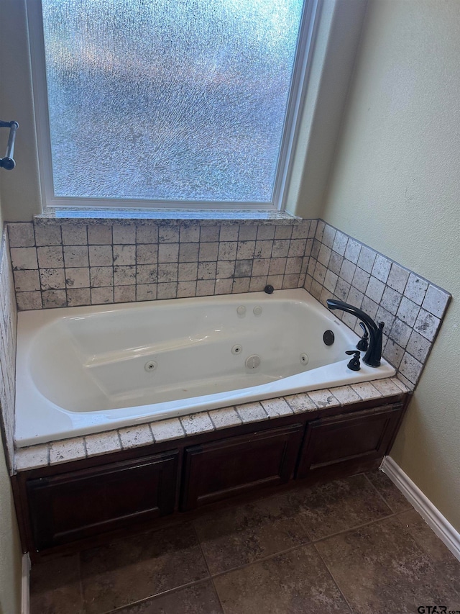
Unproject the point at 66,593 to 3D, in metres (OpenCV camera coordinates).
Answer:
(-0.55, 0.95, 1.37)

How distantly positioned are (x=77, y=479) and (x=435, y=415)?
4.61 feet

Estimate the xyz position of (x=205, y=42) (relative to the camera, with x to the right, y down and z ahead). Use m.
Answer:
(-0.11, -1.21, 1.88)

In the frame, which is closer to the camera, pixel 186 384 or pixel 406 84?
pixel 406 84

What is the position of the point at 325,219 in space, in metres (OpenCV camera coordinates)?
(0.54, -0.49, 2.30)

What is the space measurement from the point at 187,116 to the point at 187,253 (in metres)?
0.65

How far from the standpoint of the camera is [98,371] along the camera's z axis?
6.61 feet

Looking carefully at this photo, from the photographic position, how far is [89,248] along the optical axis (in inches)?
75.7

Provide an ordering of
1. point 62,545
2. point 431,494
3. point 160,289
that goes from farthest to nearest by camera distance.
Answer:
point 160,289
point 431,494
point 62,545

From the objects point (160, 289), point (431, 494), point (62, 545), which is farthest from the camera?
point (160, 289)

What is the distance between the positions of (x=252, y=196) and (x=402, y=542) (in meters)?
1.80

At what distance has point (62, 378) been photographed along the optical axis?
1794 mm

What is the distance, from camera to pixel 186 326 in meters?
2.24

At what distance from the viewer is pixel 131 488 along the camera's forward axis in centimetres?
145

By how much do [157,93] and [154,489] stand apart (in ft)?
5.57

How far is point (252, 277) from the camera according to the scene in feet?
7.75

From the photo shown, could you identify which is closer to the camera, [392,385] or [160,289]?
[392,385]

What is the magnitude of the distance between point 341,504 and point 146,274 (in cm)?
141

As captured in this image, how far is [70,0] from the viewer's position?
1632 millimetres

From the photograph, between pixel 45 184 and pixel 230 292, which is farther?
pixel 230 292

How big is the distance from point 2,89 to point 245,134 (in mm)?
1112

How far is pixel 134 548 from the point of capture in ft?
5.03

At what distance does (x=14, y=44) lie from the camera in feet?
4.99
